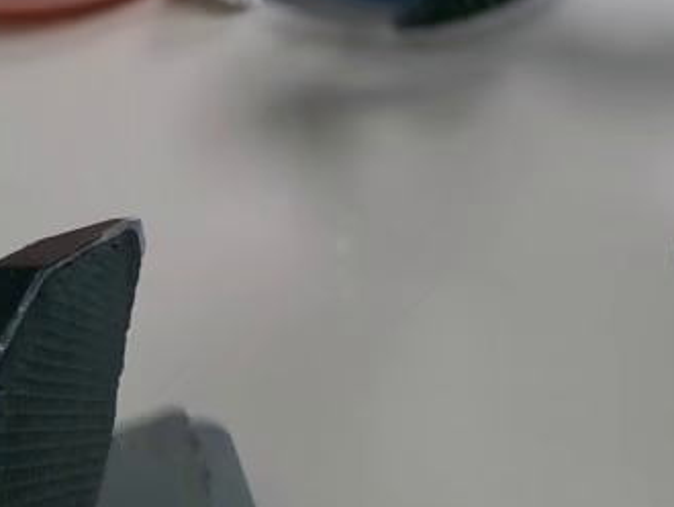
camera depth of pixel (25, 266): 0.077 m
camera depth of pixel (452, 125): 0.321 m
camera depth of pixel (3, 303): 0.072 m
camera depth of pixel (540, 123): 0.320 m
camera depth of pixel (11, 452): 0.068 m
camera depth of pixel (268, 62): 0.363 m
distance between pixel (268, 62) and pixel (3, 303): 0.305 m
